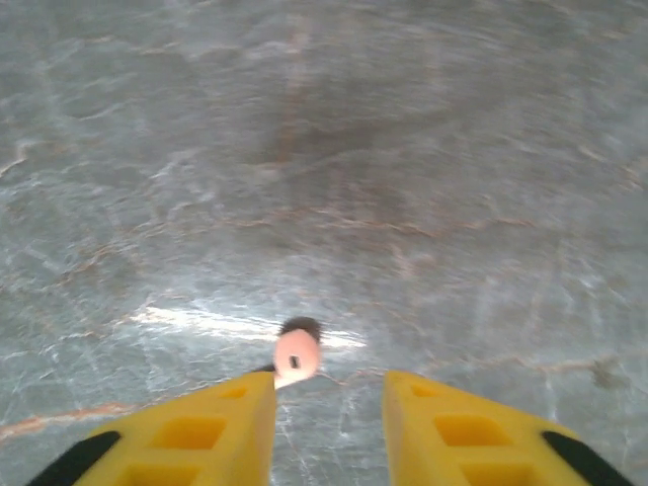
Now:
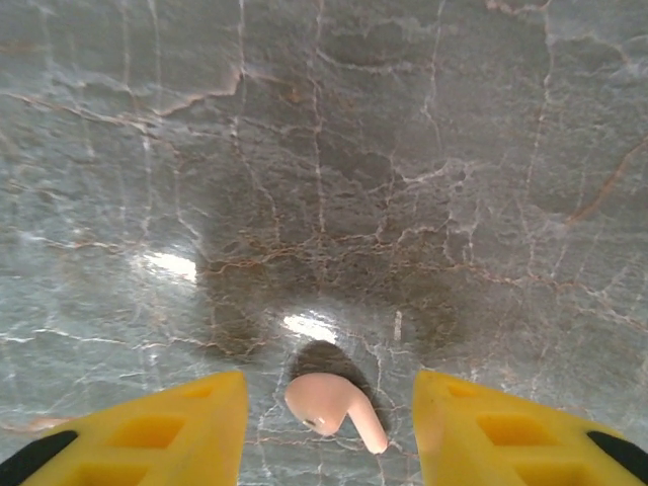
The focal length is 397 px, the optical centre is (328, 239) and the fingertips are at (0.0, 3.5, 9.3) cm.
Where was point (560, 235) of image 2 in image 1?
[275, 178]
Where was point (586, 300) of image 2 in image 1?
[321, 217]
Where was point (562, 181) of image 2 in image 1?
[254, 141]
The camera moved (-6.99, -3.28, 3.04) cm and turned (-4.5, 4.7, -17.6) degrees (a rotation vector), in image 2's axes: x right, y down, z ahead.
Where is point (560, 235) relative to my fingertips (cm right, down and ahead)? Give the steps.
Same point in image 1: (275, 178)
Lens distortion: small
With the camera's turn undone = (275, 178) rotated by (4.5, -4.7, 17.6) degrees = (267, 126)
Shift in x = 267 - 560 = -293 px
Pixels from centre = 267 - 328 = -61 px
Depth = (focal length * move right - pixels from centre * move ahead) / shift = (397 * (-6.99) - (-61) * 3.04) / (-293) = (-2775.03 - (-185.44)) / (-293) = -2589.59 / (-293) = 8.8 cm
Right of the camera = (x - centre x) * depth / focal length = (560 - 328) * 8.8 / 397 = 5.1 cm
Down from the camera = (y - centre y) * depth / focal length = (235 - 239) * 8.8 / 397 = -0.1 cm
Offset = (right, down, depth) - fingertips = (5.1, -0.1, 8.8) - (0.0, 3.5, 9.3) = (5.1, -3.6, -0.5) cm
If I closed now, would that point be between the fingertips? no
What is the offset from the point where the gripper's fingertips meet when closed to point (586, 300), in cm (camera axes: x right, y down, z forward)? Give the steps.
Same point in image 1: (321, 217)
Lens distortion: small
With the camera's turn undone = (321, 217) rotated by (4.5, -4.7, 17.6) degrees = (300, 180)
Shift in x = 300 - 586 = -286 px
Pixels from centre = 300 - 328 = -28 px
Depth = (focal length * move right - pixels from centre * move ahead) / shift = (397 * (-6.99) - (-28) * 3.04) / (-286) = (-2775.03 - (-85.12)) / (-286) = -2689.91 / (-286) = 9.4 cm
Right of the camera = (x - centre x) * depth / focal length = (586 - 328) * 9.4 / 397 = 6.1 cm
Down from the camera = (y - centre y) * depth / focal length = (300 - 239) * 9.4 / 397 = 1.4 cm
Offset = (right, down, depth) - fingertips = (6.1, 1.4, 9.4) - (0.0, 3.5, 9.3) = (6.1, -2.1, 0.1) cm
If I closed now, would that point be between the fingertips? no
